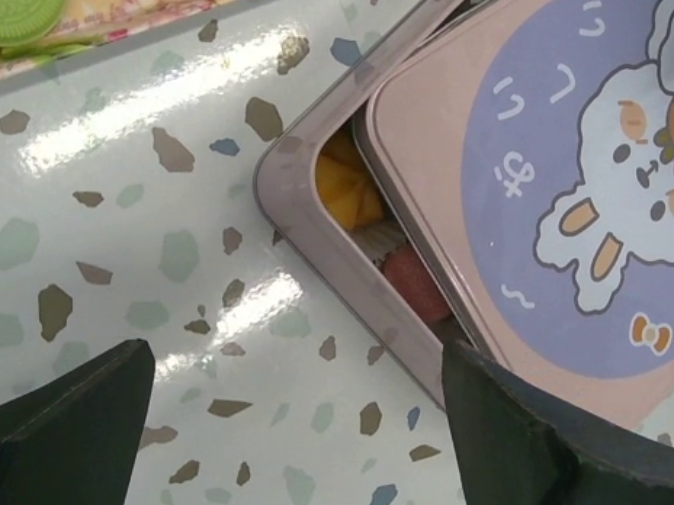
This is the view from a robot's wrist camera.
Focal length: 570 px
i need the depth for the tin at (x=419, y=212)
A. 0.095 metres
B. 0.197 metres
B
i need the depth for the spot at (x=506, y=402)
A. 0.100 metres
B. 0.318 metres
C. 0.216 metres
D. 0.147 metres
A
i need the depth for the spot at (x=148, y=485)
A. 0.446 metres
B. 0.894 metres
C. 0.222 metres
C
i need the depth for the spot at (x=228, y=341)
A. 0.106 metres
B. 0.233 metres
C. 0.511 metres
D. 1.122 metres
B
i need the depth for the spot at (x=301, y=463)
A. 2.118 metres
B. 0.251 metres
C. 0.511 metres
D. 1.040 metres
B
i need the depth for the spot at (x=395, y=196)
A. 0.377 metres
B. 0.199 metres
B
